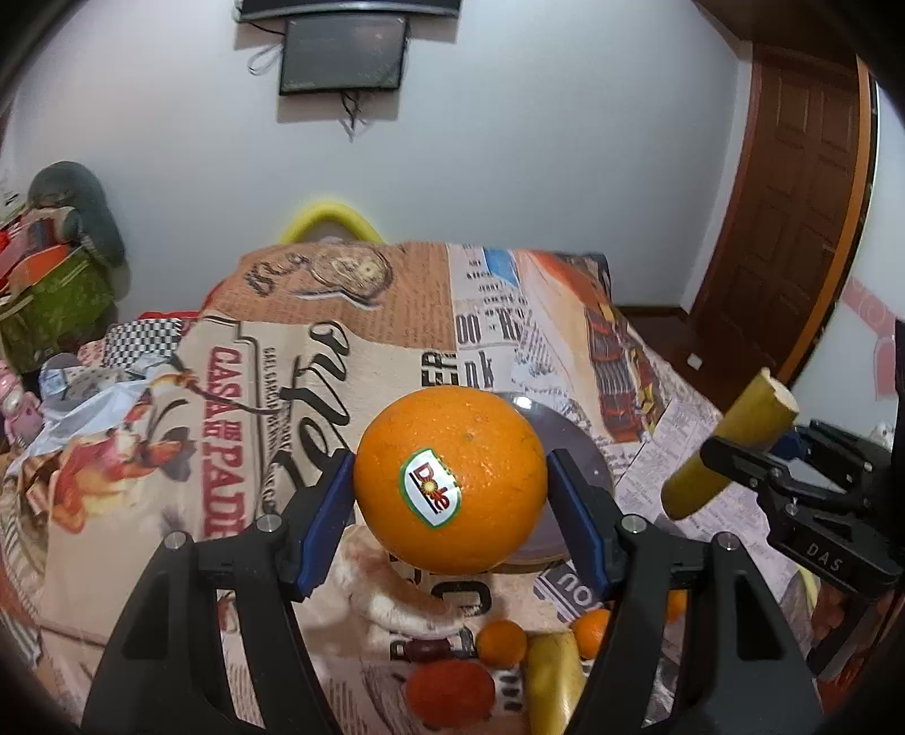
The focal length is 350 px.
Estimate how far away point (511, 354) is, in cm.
41.9
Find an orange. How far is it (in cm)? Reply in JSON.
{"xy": [451, 465], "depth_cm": 9.3}
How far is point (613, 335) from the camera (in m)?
0.47
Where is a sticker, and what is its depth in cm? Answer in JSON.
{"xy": [429, 485], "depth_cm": 9.1}
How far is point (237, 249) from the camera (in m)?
1.05
